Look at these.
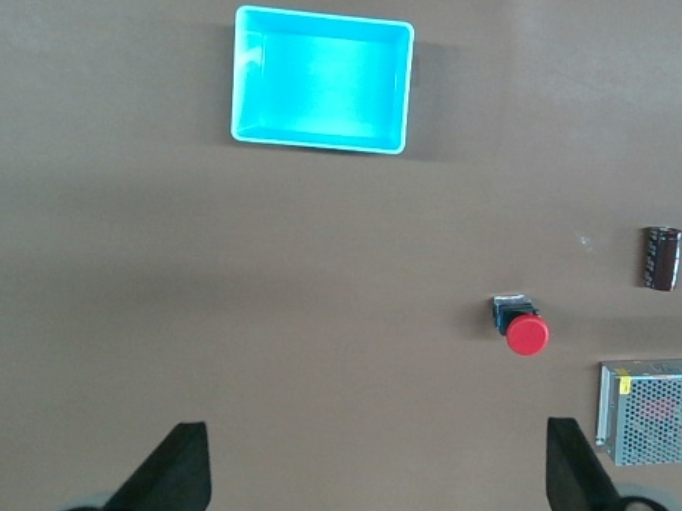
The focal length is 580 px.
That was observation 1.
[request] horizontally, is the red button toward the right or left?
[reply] right
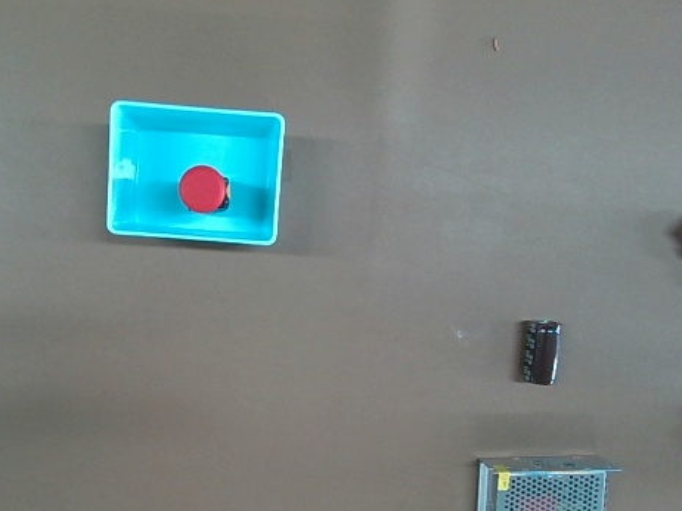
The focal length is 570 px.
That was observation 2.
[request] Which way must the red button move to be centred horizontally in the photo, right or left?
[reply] right
